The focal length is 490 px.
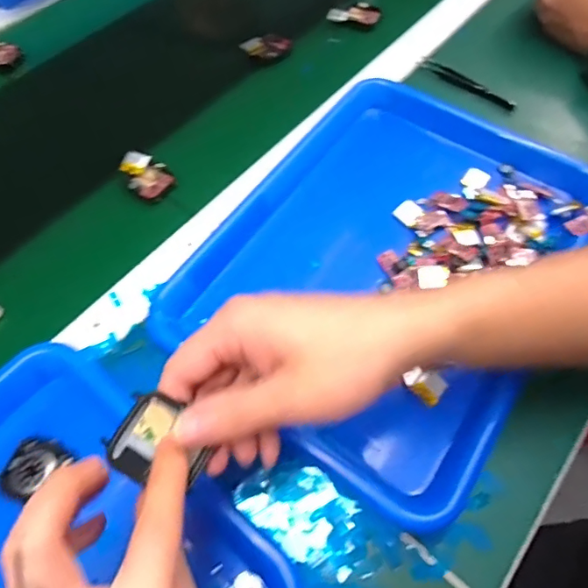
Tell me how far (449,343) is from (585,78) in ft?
1.40

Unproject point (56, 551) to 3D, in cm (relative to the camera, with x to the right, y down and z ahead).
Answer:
(-8.5, 9.0, 18.7)

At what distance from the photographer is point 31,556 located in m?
0.18

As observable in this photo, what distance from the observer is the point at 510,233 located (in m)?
0.41

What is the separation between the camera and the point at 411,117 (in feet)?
1.52

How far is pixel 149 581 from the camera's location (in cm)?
19.6

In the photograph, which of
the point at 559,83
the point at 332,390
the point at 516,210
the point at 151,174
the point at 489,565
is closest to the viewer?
the point at 332,390

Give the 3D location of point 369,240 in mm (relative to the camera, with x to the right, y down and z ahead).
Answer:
(65, -48, 418)

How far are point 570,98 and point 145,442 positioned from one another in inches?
20.92

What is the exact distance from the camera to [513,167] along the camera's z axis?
438mm

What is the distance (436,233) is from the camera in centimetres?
40.3

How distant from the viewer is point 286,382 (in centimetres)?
23.1

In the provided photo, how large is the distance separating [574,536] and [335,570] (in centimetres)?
32.4

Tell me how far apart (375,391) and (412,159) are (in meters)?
0.29

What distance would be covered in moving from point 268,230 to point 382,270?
0.10 metres

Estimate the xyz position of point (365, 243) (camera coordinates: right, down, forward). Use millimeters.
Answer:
(62, -45, 417)

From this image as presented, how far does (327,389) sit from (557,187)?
322 millimetres

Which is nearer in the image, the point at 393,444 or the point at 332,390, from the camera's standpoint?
the point at 332,390

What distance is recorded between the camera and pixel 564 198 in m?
0.42

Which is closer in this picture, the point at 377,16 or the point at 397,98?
the point at 397,98

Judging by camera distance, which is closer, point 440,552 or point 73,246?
point 440,552

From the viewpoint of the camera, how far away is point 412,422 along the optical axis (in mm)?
352

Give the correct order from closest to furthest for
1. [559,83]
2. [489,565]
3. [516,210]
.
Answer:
[489,565]
[516,210]
[559,83]
